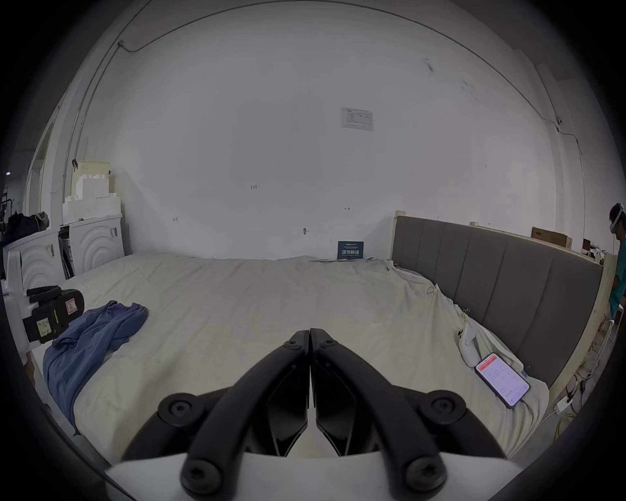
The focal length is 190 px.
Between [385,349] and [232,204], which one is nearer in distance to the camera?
[385,349]

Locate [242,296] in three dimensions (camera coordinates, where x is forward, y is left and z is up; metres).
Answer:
(0.637, 0.259, -0.166)

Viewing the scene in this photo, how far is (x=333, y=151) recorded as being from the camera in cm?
108.2

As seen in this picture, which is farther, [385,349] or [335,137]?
[335,137]

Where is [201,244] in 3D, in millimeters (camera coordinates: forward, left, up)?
(1176, 804, 45)

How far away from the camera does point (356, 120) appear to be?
103.1 cm

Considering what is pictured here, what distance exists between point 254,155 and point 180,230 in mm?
769

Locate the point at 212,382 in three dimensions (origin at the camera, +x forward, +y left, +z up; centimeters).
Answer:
(27.8, 20.5, -26.6)

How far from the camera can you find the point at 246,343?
0.406 m

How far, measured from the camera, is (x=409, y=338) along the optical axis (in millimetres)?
415

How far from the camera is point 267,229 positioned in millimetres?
1178

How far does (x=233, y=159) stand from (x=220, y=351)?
1.137m

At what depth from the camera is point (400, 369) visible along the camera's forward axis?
0.326 m

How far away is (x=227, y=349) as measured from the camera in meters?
0.378

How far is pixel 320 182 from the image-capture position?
112.7 centimetres

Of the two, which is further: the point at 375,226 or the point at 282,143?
the point at 375,226

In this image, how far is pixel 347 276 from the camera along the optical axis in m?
0.856

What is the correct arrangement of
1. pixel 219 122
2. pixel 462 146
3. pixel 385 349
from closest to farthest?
pixel 385 349
pixel 219 122
pixel 462 146

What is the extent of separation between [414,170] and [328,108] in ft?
2.431

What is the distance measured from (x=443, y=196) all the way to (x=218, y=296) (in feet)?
5.180

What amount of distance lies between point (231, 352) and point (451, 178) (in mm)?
1705

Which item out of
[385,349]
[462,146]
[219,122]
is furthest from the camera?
[462,146]

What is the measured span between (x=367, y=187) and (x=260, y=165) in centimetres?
71.4
